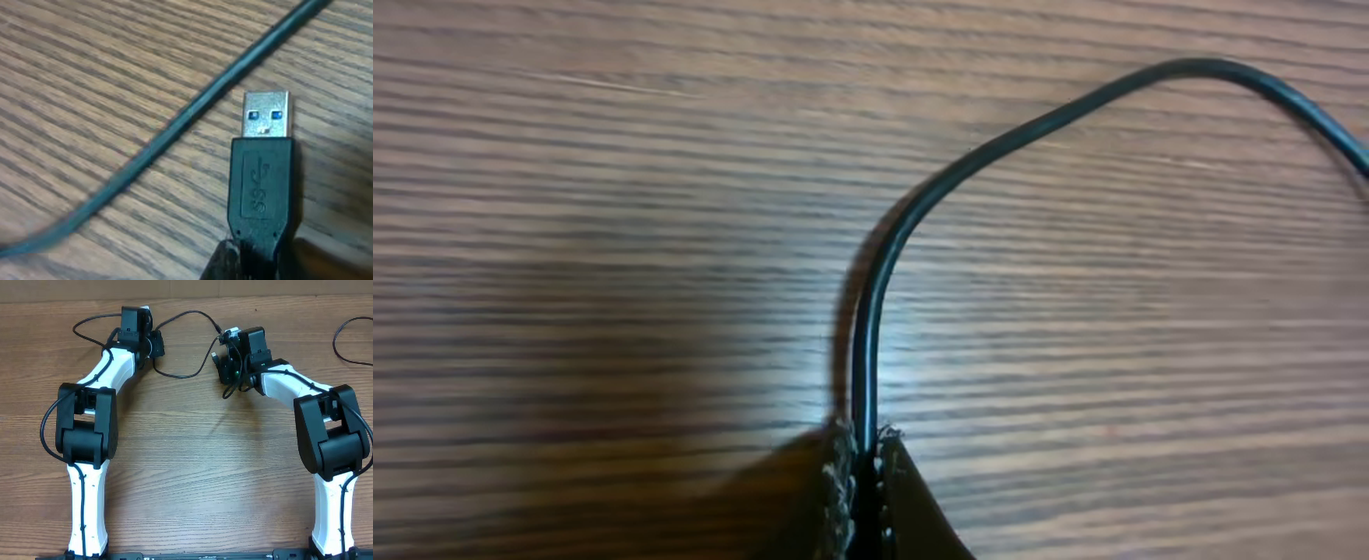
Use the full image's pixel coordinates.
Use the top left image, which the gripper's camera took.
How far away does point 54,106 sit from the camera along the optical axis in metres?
0.137

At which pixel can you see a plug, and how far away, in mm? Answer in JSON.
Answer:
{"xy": [262, 158], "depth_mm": 96}

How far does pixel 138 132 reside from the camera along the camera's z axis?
0.407 ft

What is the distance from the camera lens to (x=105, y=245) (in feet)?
0.395

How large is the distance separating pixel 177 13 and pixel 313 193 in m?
0.068

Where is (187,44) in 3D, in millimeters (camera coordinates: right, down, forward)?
(0, -29, 124)

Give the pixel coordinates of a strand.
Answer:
(286, 27)

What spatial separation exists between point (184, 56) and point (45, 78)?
0.154 feet

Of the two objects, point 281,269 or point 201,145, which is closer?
point 281,269

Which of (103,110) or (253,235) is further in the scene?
(103,110)

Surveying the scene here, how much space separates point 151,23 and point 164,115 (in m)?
0.031

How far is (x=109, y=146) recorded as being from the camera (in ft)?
0.416

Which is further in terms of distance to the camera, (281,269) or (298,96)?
(298,96)

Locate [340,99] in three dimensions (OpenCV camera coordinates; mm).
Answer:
(40, -11, 103)

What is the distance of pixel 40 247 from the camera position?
5.03 inches

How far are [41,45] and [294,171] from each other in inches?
3.66

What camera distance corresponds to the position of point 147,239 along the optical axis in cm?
11.6

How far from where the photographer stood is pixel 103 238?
0.397 ft

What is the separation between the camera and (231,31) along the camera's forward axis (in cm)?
12.0
